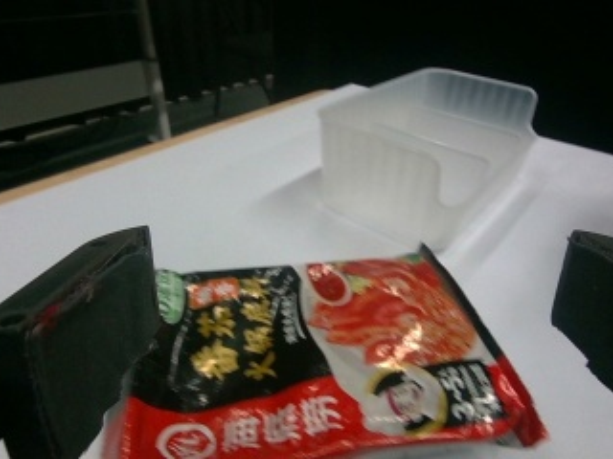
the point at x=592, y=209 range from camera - 416 mm.
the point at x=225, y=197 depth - 415 mm.
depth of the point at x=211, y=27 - 2340 mm.
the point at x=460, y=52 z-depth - 1012 mm.
